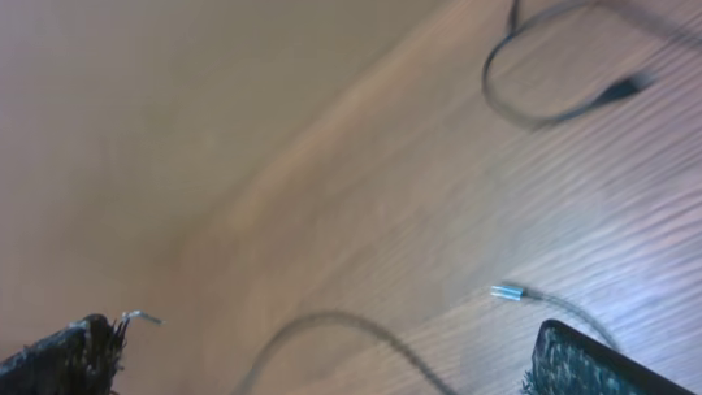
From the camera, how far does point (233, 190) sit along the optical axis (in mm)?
775

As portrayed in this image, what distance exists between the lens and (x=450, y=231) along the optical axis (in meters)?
0.479

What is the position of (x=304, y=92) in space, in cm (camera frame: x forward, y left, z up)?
(65.4, 7.3, 16.4)

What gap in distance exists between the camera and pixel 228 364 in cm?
63.5

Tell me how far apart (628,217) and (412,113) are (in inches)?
11.06

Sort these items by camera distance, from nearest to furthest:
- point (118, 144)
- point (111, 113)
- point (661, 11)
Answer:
point (661, 11) → point (111, 113) → point (118, 144)

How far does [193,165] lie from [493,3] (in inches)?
20.58

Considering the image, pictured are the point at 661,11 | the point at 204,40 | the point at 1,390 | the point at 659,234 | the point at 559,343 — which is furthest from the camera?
the point at 204,40

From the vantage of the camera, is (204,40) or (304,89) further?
(304,89)

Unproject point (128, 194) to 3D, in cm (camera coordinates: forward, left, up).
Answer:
(71.9, 39.1, 0.6)

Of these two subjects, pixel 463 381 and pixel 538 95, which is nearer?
pixel 463 381

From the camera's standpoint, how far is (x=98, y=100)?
1.853 ft

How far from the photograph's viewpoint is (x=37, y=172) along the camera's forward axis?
62.9cm

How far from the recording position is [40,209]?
689 millimetres

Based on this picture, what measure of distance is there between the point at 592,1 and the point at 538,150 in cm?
17.6

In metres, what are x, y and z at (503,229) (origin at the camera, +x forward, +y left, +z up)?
(0.443, -0.157, -0.032)

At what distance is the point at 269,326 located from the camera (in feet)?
1.993

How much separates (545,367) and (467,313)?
0.361 meters

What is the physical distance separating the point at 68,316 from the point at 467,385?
959mm

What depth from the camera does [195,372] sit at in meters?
0.678

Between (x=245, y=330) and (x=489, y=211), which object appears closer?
(x=489, y=211)

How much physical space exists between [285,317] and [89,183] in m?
0.401

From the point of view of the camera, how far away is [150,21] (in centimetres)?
50.2
